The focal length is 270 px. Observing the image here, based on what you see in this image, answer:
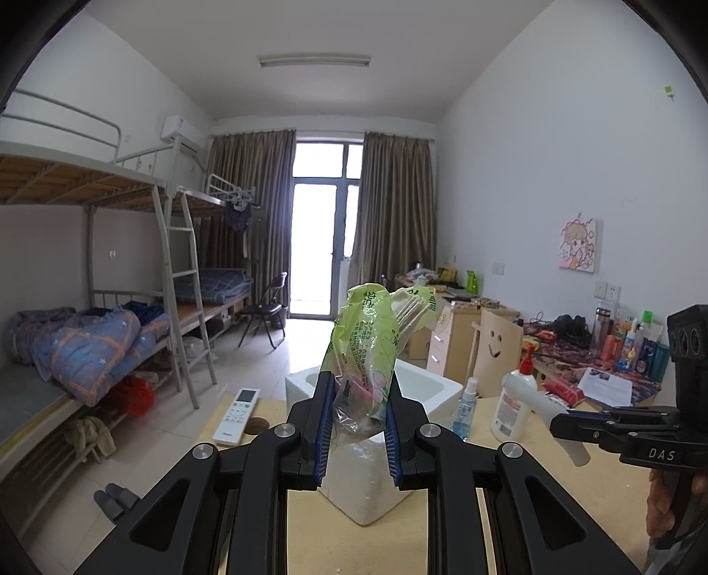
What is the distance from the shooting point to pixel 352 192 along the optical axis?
11.993 ft

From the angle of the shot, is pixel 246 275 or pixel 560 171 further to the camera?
pixel 246 275

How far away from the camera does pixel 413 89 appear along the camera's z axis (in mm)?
2491

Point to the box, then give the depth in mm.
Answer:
[376, 486], 242 mm

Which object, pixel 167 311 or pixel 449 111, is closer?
pixel 167 311

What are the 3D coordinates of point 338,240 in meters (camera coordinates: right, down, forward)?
(-0.253, -0.954, 3.778)

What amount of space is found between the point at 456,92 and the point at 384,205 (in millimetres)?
1872

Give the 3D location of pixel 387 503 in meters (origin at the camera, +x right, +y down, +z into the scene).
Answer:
(0.039, 0.242, 0.273)

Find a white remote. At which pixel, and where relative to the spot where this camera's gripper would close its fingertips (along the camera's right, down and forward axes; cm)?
(236,416), offset (-22.8, 17.1, 32.3)

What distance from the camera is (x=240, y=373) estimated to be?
212.4 cm

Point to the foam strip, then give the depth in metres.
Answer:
(549, 413), 0.153 metres

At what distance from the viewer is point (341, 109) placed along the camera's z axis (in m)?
3.113

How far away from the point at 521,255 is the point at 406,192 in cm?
221.2

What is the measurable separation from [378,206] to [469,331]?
94.31 inches

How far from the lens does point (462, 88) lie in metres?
2.276

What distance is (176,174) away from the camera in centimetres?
260.8

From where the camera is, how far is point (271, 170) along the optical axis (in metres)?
3.317

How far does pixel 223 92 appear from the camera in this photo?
7.796 feet

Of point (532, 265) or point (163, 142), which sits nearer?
point (532, 265)

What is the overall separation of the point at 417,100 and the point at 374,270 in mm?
2450
